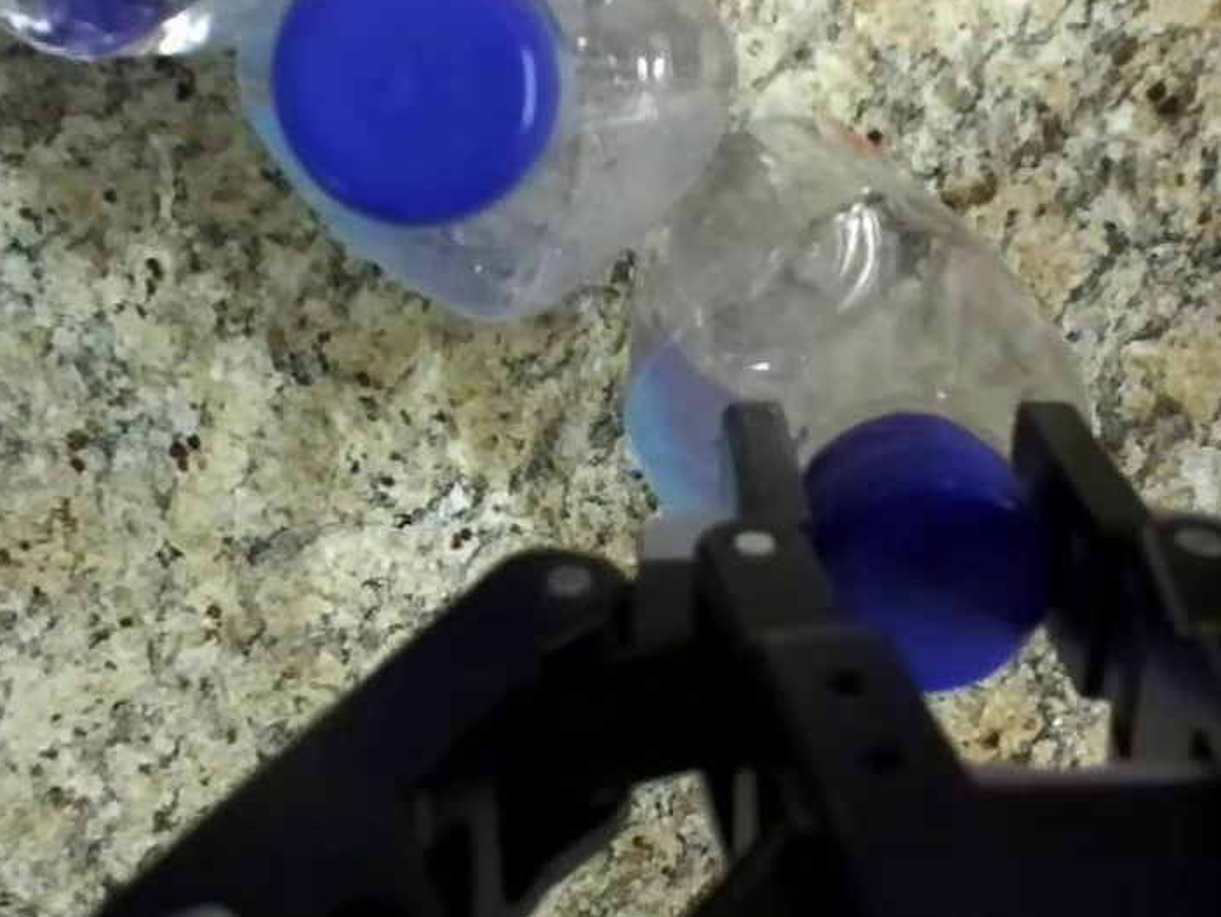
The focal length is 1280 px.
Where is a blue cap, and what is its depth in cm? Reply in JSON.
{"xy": [414, 60], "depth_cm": 13.3}
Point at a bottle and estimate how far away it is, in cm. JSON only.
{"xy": [484, 51], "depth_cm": 13.3}
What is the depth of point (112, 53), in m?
0.188
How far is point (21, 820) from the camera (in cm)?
36.2
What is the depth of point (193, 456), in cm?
33.4
